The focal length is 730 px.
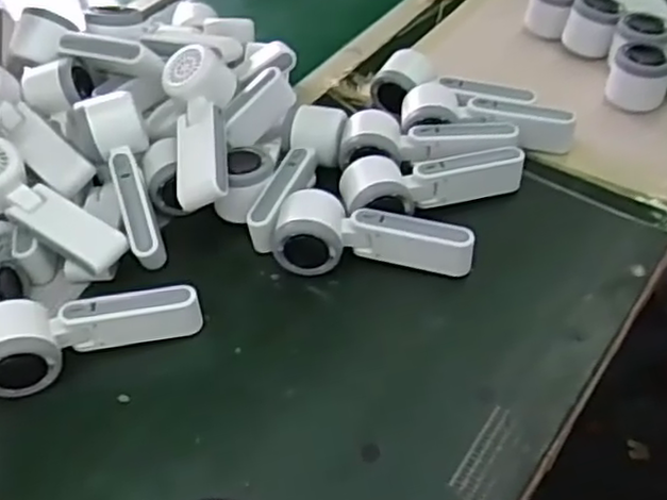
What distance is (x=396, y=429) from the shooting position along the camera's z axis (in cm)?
51.9

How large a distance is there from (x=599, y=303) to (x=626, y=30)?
0.334 meters

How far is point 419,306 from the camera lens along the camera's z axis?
1.962 feet

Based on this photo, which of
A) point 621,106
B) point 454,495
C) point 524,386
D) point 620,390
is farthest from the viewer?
point 620,390

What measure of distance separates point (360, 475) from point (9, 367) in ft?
0.896

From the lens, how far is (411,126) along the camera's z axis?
0.699 metres

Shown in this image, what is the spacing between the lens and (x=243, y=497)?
1.605ft

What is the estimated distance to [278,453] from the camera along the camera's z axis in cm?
51.3

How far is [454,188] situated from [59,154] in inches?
14.25

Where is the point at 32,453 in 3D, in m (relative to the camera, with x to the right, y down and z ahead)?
(-0.218, 0.148, 0.542)

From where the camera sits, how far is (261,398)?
0.546 metres

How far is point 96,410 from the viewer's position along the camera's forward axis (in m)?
0.561

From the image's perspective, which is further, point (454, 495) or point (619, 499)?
point (619, 499)

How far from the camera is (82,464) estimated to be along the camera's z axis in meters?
0.532

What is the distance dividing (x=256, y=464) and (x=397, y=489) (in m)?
0.098

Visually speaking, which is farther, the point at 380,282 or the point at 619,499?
the point at 619,499

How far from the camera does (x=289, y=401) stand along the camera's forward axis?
0.542 metres

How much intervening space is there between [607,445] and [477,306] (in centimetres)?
87.5

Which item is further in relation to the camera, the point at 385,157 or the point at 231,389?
the point at 385,157

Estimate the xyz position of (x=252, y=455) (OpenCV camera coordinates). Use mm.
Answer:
(-56, 143, 512)

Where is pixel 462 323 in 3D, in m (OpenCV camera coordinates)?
(0.103, 0.059, 0.579)

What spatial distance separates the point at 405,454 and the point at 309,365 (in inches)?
4.08

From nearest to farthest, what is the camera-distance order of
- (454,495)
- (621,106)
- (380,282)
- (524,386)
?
(454,495), (524,386), (380,282), (621,106)
